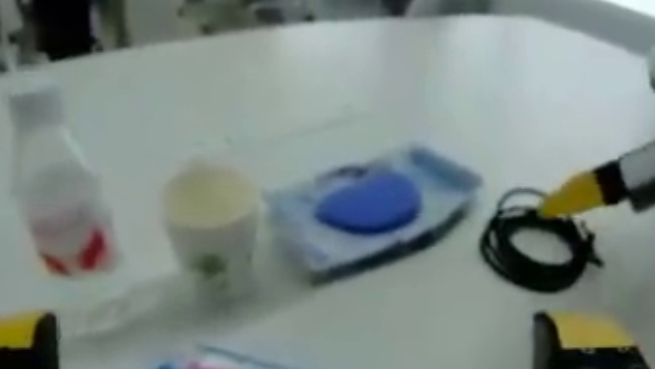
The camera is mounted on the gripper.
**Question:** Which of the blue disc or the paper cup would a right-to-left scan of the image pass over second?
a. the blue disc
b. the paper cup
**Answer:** b

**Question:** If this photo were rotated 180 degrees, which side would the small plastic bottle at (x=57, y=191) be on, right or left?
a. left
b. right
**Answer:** b

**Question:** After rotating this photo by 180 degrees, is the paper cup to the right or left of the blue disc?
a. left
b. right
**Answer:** b

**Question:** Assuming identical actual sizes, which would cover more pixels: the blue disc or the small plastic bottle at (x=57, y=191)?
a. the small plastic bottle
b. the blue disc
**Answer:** a

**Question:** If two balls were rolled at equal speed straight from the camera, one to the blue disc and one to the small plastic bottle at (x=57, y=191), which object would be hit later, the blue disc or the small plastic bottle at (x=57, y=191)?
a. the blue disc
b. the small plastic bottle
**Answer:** a

